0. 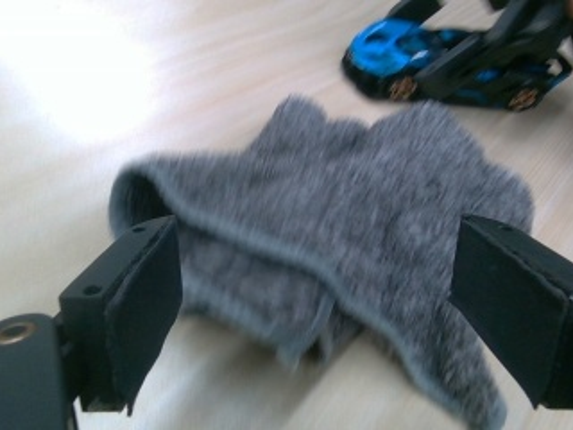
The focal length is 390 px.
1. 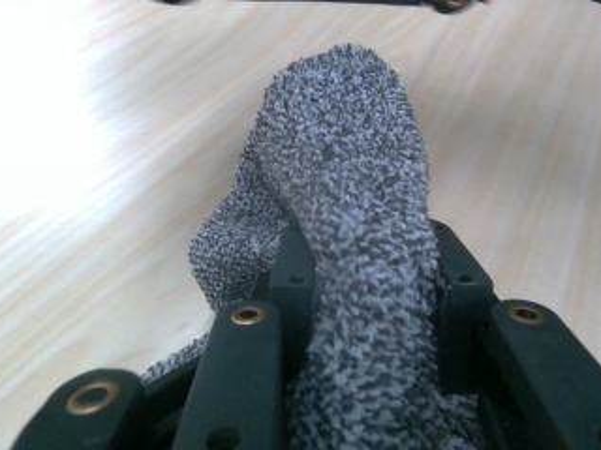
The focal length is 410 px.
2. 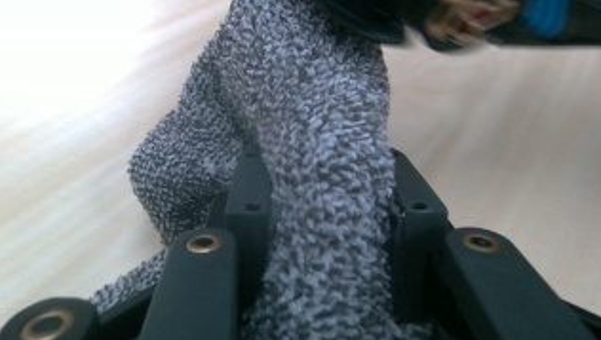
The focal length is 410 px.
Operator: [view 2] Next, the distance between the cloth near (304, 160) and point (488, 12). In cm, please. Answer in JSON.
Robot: {"answer_cm": 4.9}
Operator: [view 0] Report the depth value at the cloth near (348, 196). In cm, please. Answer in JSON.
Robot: {"answer_cm": 14.8}
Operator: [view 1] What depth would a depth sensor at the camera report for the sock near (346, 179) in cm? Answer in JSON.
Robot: {"answer_cm": 8.1}
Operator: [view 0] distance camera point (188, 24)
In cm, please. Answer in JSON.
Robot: {"answer_cm": 28.6}
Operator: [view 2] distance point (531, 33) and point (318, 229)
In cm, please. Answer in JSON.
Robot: {"answer_cm": 6.7}
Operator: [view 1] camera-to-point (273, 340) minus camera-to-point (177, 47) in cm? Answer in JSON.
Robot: {"answer_cm": -20.2}
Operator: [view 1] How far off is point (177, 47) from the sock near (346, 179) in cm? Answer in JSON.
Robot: {"answer_cm": 22.7}
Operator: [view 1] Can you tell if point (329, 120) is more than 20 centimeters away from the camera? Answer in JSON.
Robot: {"answer": false}
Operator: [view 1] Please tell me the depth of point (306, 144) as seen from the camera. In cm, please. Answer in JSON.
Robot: {"answer_cm": 9.0}
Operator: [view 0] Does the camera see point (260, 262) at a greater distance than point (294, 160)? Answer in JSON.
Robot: {"answer": false}
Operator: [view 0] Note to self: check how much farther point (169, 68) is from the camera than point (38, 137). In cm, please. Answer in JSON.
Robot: {"answer_cm": 5.2}
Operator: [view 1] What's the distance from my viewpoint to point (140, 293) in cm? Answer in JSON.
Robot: {"answer_cm": 16.3}
